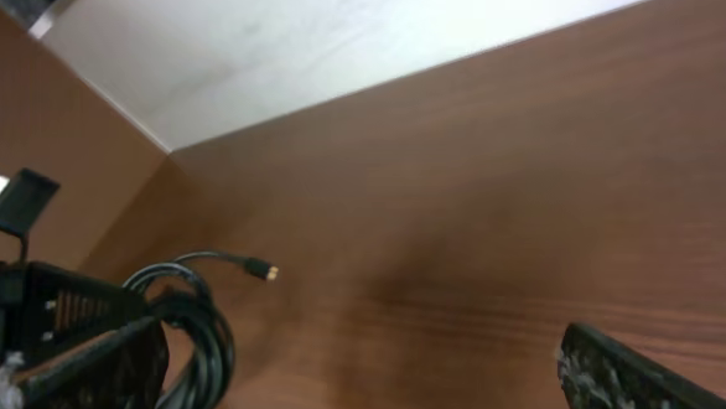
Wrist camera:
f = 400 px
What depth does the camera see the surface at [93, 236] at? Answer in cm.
~91.7 centimeters

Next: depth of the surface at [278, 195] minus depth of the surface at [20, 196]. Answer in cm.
~35.2 centimeters

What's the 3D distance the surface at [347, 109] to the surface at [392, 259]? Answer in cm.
~35.3 centimeters

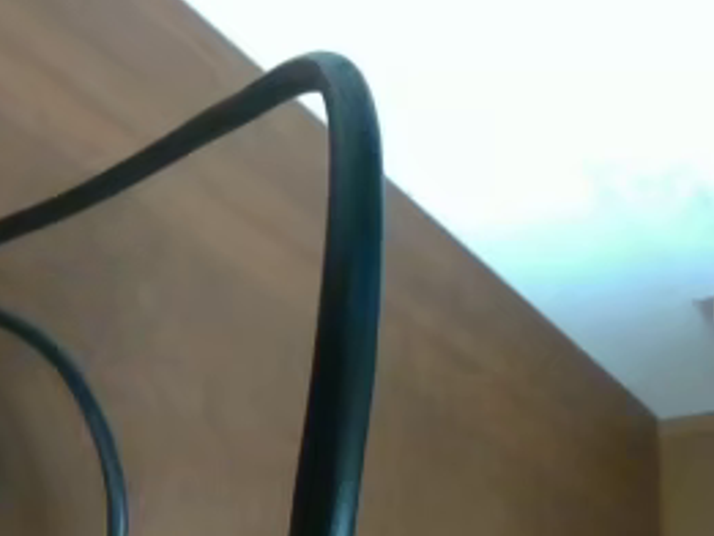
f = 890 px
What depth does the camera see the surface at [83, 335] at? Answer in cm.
~44.0 centimeters

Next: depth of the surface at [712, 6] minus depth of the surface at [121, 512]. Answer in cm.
~11.1 centimeters

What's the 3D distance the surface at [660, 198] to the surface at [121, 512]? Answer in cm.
~46.8 centimeters

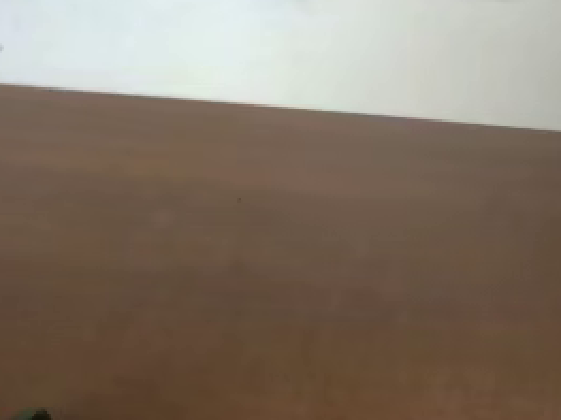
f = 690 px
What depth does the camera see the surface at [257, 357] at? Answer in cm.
~35.9 centimeters

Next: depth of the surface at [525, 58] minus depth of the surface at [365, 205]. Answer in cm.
~8.2 centimeters

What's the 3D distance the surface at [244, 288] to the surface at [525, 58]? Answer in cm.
~33.5 centimeters

